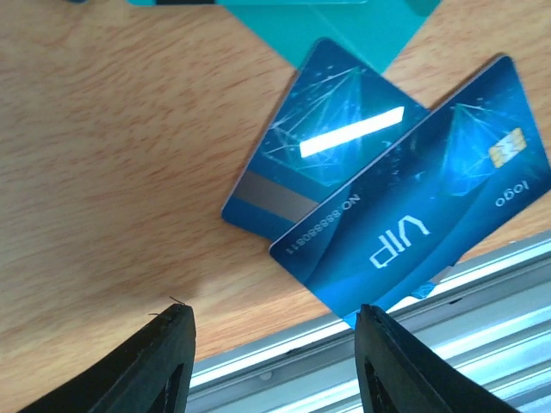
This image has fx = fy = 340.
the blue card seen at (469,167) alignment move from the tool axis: right 5.9 cm, up 3.8 cm
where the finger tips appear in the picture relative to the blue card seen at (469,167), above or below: below
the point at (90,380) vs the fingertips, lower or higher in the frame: lower
